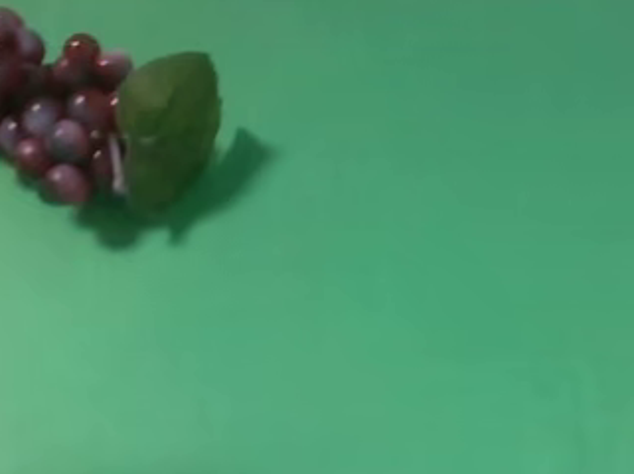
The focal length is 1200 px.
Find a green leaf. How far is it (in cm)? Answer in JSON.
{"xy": [168, 123], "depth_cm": 52.9}
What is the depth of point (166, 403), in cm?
50.8
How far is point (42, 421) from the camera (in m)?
0.505
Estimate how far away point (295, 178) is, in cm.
58.5
